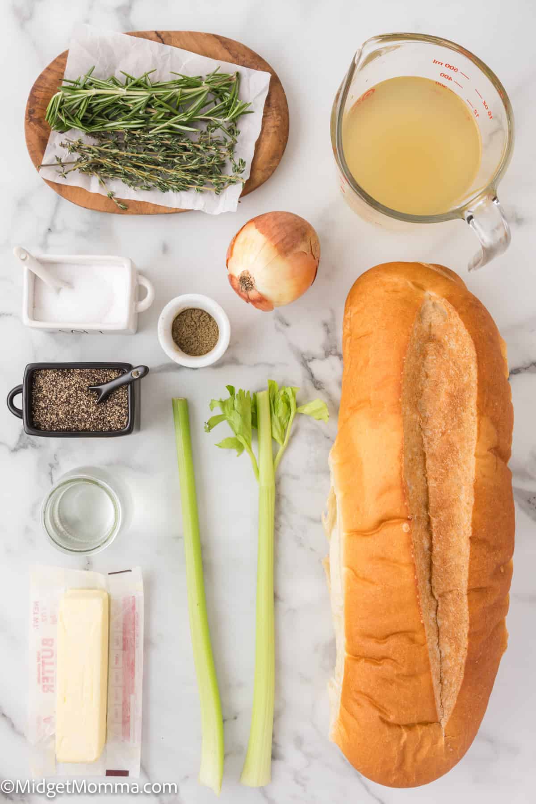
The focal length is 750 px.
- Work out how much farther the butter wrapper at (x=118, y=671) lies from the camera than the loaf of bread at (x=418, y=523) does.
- Roughly 3.3 inches.
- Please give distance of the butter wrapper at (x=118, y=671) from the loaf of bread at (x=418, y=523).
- About 9.9 inches.
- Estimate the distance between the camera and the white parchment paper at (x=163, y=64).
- Maybe 21.0 inches.
